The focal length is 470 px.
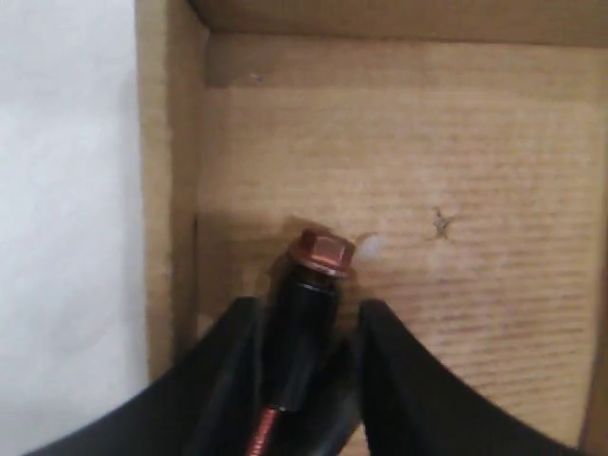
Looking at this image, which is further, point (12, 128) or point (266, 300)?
point (266, 300)

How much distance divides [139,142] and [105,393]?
0.212 feet

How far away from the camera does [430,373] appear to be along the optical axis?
0.082m

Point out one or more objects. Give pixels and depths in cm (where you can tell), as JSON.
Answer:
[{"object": "cardboard box", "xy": [456, 142]}, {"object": "black sleeve", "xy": [296, 328], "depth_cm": 11.6}, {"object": "copper-coloured bolt", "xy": [322, 252]}]

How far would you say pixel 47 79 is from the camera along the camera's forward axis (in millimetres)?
107

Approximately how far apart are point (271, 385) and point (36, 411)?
0.055 metres

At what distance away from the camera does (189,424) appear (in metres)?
0.065

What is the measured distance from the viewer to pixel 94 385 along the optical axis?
0.389 ft

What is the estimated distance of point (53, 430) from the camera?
113 millimetres

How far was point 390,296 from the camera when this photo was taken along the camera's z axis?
0.437ft

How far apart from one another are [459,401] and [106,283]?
87 mm

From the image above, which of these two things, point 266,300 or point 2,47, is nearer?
point 2,47

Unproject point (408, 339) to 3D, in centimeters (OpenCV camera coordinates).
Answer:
(2.1, 2.6, 9.4)

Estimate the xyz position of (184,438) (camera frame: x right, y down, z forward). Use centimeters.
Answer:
(-1.5, 3.0, 6.1)

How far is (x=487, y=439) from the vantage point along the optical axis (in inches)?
2.46

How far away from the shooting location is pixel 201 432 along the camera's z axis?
0.205ft

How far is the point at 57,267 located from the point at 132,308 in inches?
0.85
